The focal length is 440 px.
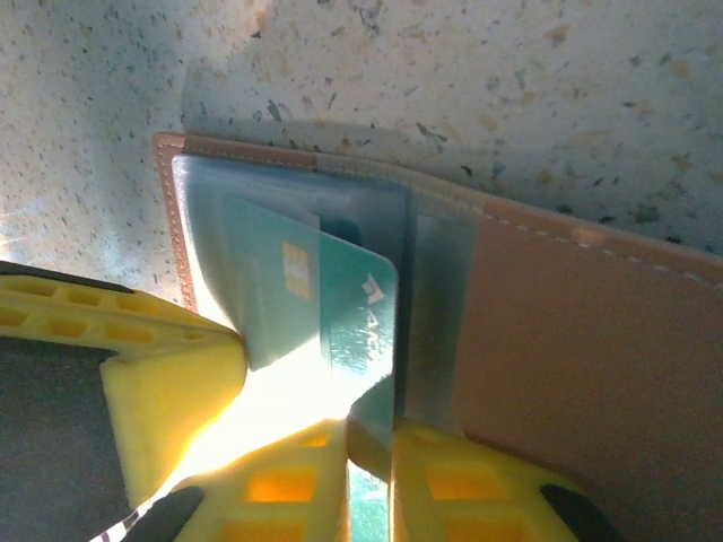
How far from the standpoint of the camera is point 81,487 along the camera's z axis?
3.37 inches

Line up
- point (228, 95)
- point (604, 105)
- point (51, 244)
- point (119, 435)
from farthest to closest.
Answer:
point (51, 244) → point (228, 95) → point (119, 435) → point (604, 105)

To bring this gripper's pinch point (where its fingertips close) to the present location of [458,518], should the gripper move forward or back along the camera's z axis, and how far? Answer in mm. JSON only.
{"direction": "back", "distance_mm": 36}

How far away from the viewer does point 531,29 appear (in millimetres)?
65

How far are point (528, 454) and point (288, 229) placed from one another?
61 mm

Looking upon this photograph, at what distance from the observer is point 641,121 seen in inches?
2.40

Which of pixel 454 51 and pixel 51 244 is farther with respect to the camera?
pixel 51 244

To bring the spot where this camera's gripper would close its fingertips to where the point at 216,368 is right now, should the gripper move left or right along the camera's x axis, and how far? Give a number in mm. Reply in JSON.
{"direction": "left", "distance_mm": 37}

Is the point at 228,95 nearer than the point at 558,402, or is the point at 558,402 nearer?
the point at 558,402

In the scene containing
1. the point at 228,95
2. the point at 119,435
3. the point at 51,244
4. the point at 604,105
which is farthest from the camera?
the point at 51,244

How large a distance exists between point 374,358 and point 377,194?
31 millimetres

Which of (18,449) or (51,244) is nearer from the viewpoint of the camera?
(18,449)

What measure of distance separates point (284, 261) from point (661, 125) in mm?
70

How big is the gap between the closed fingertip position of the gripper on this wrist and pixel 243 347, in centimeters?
4.5

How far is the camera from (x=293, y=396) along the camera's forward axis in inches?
4.34

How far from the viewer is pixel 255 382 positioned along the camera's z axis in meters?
0.123

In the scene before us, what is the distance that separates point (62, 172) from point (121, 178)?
50 mm

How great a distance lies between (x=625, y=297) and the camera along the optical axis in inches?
2.33

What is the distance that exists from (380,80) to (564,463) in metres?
0.074

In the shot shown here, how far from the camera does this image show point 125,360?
8.5 centimetres

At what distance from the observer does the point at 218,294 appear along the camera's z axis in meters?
0.123

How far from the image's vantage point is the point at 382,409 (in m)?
0.086

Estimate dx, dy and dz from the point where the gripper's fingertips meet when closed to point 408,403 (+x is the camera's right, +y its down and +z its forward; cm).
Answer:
(0.8, -0.8, 0.0)

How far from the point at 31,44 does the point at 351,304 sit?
165mm

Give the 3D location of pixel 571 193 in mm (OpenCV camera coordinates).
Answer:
(33, -13, 70)

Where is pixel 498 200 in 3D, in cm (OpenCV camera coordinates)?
(2.1, -1.2, 7.0)

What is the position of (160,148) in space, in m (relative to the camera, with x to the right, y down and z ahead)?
(-0.059, -0.037, 0.129)
